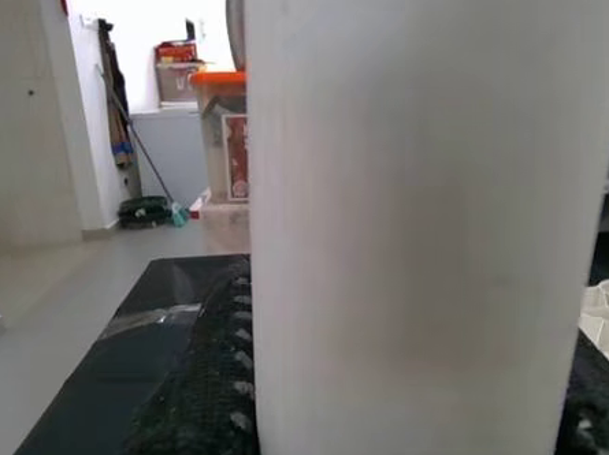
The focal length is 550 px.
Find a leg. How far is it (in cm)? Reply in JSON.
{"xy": [429, 196], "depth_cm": 5.5}
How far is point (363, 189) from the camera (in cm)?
5.6
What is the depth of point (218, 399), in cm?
6.0
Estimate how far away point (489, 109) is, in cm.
5.3
